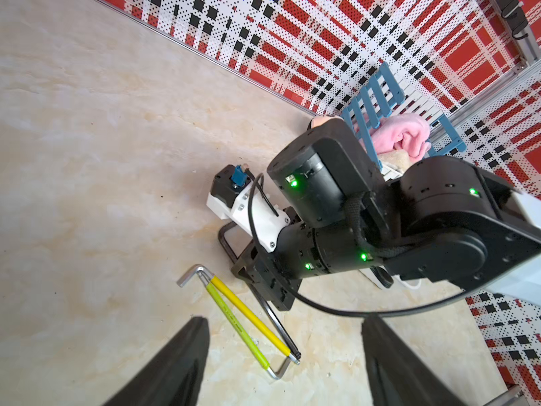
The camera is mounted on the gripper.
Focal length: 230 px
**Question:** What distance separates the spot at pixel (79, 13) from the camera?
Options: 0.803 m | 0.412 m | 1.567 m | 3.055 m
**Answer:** 0.412 m

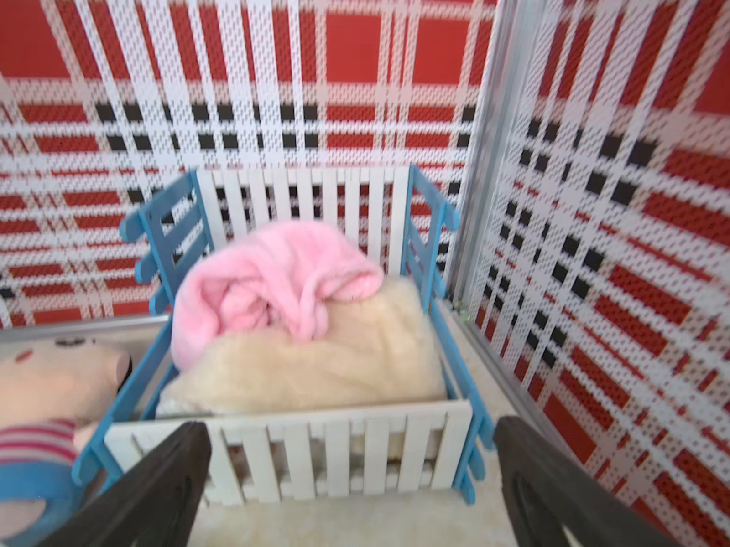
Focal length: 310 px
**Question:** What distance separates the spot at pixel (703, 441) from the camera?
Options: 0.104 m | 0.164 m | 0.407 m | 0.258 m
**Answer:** 0.258 m

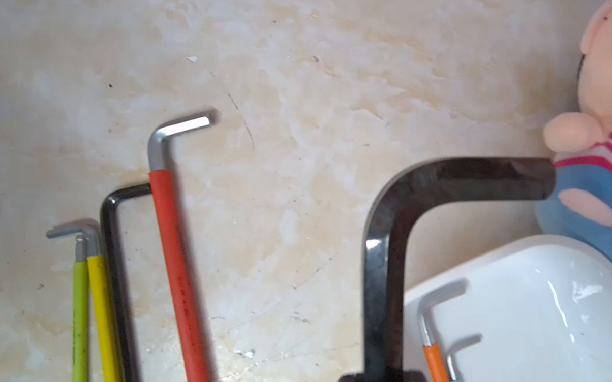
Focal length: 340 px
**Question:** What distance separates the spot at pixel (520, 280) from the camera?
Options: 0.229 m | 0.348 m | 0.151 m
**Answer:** 0.229 m

